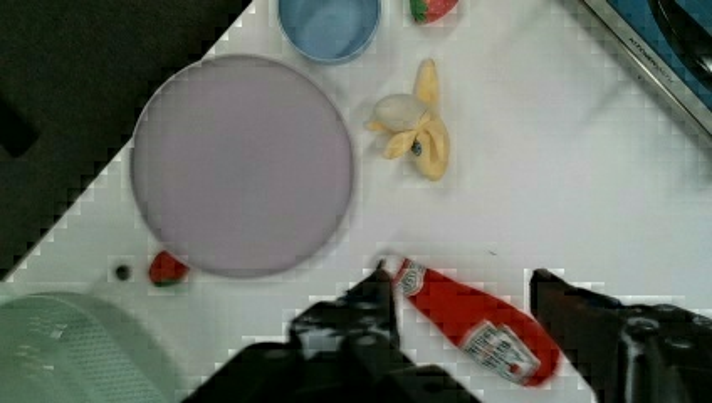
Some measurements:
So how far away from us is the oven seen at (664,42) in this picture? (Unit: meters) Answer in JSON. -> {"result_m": 0.562}
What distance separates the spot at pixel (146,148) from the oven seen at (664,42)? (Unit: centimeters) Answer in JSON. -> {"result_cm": 57.4}
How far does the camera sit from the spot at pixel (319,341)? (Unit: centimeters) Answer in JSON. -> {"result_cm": 11.1}
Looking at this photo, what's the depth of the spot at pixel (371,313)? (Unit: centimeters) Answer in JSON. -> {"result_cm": 13.0}
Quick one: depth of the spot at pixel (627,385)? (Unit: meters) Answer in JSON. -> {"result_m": 0.123}
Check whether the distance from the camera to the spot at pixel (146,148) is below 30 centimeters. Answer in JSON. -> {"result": false}
